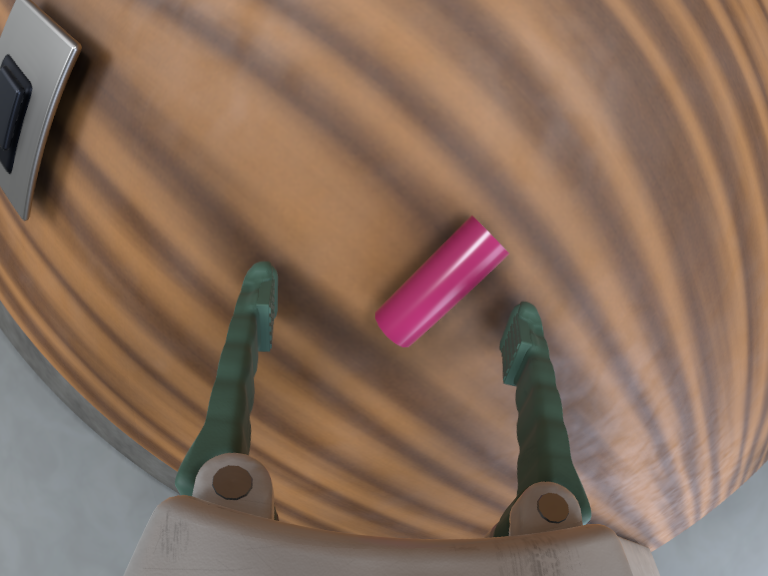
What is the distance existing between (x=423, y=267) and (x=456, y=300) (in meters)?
0.022

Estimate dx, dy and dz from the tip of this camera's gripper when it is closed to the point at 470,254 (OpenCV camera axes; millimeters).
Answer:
(33, -26, -32)

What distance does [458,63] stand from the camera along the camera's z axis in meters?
0.130

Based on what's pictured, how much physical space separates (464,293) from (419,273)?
24 millimetres

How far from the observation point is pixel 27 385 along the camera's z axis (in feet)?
4.675

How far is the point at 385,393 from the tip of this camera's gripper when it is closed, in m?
0.070

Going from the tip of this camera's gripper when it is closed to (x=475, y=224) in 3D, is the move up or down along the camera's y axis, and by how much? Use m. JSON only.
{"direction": "up", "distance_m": 0.039}

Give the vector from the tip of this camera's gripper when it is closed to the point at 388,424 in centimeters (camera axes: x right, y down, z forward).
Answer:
(-0.2, 8.8, 4.9)

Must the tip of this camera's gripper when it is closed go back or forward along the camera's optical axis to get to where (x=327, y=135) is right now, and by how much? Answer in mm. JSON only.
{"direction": "back", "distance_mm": 29}

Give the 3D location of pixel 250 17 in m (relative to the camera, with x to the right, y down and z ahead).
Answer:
(-0.068, -0.137, 0.119)

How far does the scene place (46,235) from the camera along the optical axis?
0.171 metres

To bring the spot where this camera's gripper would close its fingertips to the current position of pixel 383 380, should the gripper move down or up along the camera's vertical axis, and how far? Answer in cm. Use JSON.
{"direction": "down", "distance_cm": 4.9}

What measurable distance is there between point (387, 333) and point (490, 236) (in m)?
0.068

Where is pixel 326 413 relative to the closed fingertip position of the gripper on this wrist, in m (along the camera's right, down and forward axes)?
(-0.047, 0.079, 0.047)

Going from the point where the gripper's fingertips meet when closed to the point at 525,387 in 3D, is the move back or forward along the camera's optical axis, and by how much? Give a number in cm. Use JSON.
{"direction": "back", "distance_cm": 5.2}

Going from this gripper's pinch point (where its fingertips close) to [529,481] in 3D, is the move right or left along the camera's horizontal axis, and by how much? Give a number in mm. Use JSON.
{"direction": "right", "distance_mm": 39}

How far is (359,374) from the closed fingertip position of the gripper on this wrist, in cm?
5.8

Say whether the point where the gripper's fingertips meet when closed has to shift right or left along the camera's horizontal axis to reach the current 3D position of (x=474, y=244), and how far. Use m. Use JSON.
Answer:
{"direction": "right", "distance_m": 0.035}

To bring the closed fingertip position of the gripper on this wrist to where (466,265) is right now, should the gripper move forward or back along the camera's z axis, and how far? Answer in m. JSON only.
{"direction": "back", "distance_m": 0.030}

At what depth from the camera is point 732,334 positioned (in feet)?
0.616
